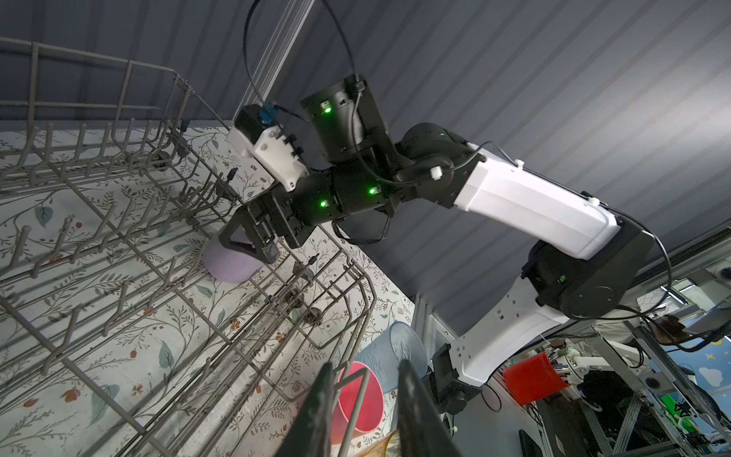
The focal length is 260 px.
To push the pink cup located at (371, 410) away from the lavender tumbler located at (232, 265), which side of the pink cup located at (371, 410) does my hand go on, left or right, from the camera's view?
Left.
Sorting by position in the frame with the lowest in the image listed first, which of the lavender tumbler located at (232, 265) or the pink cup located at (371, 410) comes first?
The pink cup.
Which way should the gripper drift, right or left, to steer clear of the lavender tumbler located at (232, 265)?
Right.
